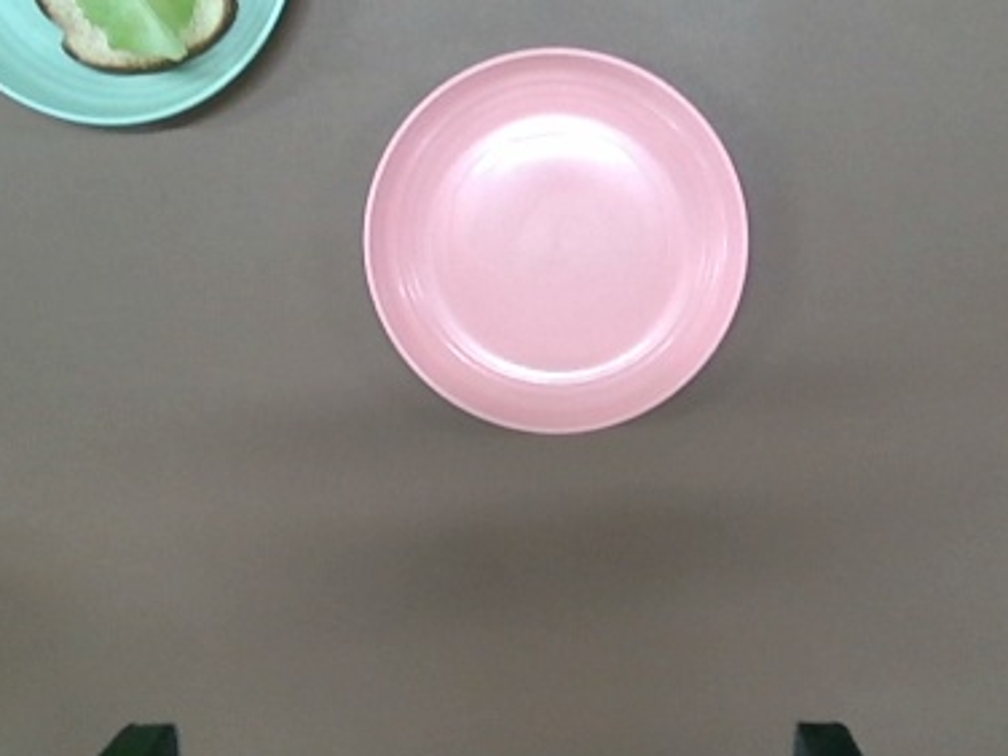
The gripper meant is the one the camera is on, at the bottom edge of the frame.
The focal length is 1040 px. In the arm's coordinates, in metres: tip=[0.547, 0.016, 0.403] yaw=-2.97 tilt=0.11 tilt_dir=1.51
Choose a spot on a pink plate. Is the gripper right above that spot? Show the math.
Pink plate: pixel (556, 242)
Spot straight below the gripper: (555, 322)
Gap right in the picture ≈ 0.001 m
Gap up in the picture ≈ 0.042 m
Picture right, in the arm's axes = (cos(yaw), sin(yaw)) = (cos(-2.97), sin(-2.97)) = (-0.985, -0.171)
Picture up, in the arm's axes = (-sin(yaw), cos(yaw)) = (0.171, -0.985)
Move = gap right × picture right + gap up × picture up = 0.001 × (-0.985, -0.171) + 0.042 × (0.171, -0.985) = (0.006, -0.042) m
New position = tip + move = (0.547, 0.016) + (0.006, -0.042) = (0.553, -0.026) m
Distance to move = √(0.006² + (-0.042)²) = 0.042 m
Lined up (within 0.02 m)? 0.042 ≥ 0.02, so no
